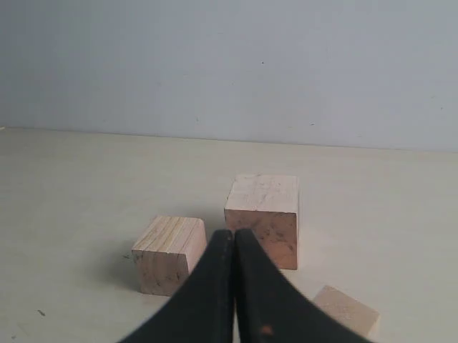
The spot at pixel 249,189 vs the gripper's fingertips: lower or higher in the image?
higher

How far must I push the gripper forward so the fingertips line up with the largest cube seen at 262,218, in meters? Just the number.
0.229

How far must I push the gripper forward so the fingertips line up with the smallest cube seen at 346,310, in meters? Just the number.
0.125

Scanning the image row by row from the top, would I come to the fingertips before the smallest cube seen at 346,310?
yes

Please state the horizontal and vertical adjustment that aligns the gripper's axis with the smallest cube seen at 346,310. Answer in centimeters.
9.5 to the right and 14.3 down

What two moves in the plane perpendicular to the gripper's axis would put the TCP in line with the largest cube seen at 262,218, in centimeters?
3.9 to the right and 11.9 down

